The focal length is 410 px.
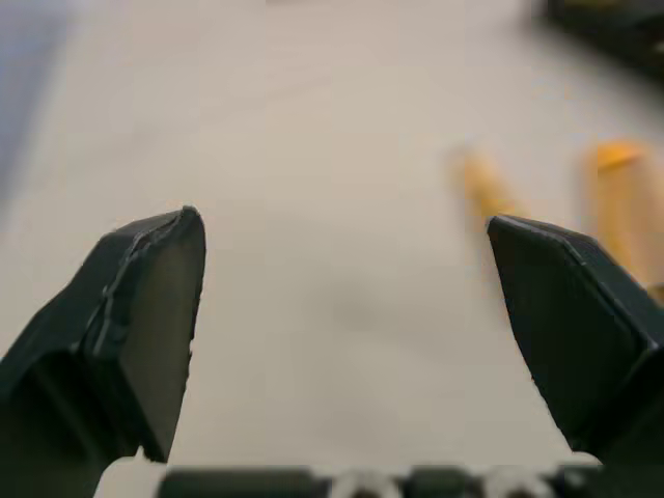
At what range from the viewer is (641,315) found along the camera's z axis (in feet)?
0.188

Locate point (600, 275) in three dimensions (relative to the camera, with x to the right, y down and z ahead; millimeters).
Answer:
(42, 4, 64)

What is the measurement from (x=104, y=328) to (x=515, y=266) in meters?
0.078

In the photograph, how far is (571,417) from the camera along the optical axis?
6.9 centimetres

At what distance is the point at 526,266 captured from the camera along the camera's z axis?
82mm

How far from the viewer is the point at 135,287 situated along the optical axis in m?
0.061

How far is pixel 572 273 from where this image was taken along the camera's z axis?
0.067m

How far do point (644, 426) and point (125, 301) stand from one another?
0.251ft

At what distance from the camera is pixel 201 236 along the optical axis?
0.095 m

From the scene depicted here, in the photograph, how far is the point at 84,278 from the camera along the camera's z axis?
0.062 meters

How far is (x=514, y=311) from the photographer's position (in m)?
0.089

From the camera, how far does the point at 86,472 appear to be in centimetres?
6.1

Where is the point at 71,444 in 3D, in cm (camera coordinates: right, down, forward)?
(-3.7, 2.8, 5.7)

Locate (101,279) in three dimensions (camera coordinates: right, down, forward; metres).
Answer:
(-0.035, 0.005, 0.062)
